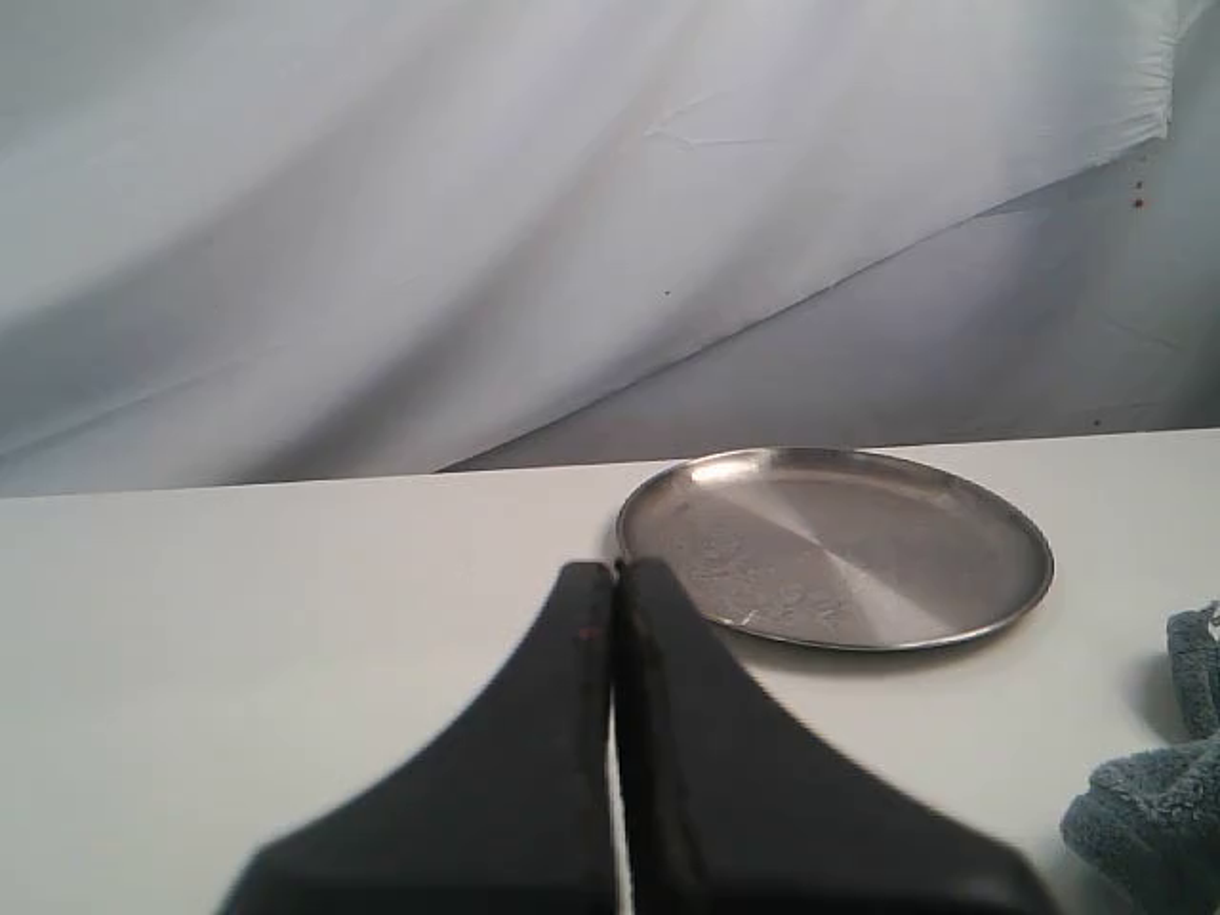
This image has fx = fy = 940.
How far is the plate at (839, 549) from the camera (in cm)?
41.0
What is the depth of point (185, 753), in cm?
33.2
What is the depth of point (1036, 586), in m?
0.390
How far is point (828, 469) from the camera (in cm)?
52.8
